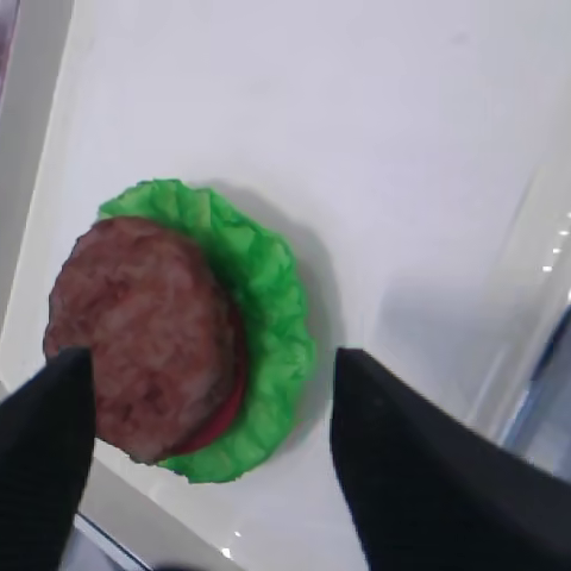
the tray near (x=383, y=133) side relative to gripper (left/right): right
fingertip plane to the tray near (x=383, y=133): 10.4 centimetres
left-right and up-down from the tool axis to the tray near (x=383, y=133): right 6.1 centimetres / up 3.6 centimetres
